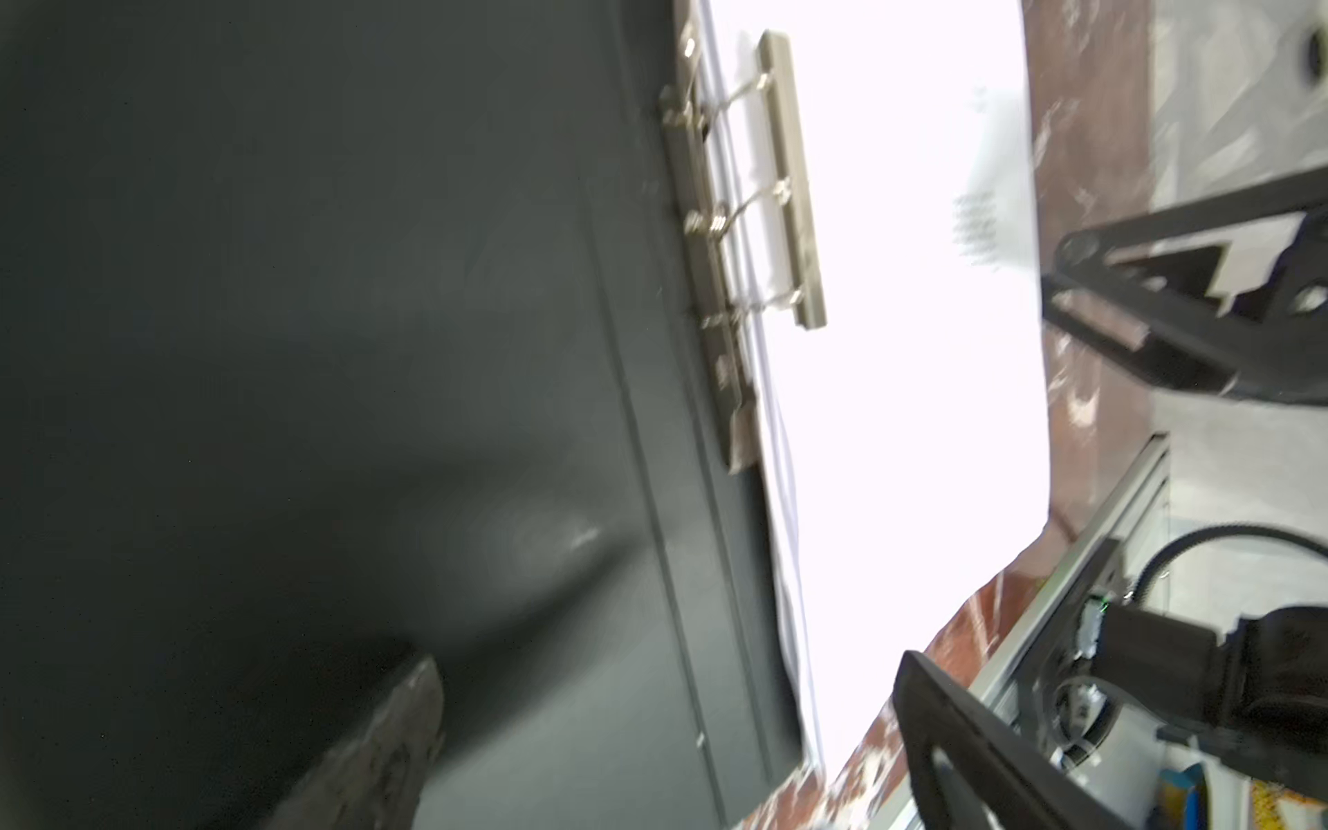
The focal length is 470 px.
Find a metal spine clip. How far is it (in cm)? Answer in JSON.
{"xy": [707, 217], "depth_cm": 12.7}
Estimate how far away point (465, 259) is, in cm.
9.8
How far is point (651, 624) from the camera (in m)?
0.128
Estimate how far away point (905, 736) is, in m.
0.089
